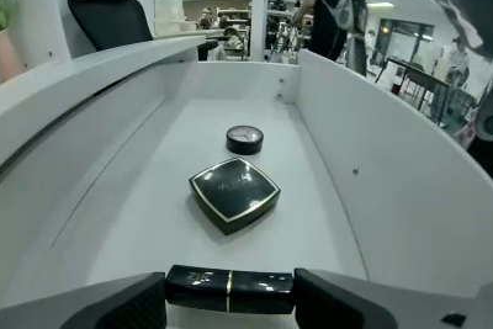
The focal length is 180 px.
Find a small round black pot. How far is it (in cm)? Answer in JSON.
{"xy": [243, 139], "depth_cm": 22.7}
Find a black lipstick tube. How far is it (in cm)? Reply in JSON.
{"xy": [229, 290], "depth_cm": 9.7}
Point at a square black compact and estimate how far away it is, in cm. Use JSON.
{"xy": [236, 192], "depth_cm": 16.0}
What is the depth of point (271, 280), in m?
0.10
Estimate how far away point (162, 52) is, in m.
0.16
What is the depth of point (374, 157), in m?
0.13
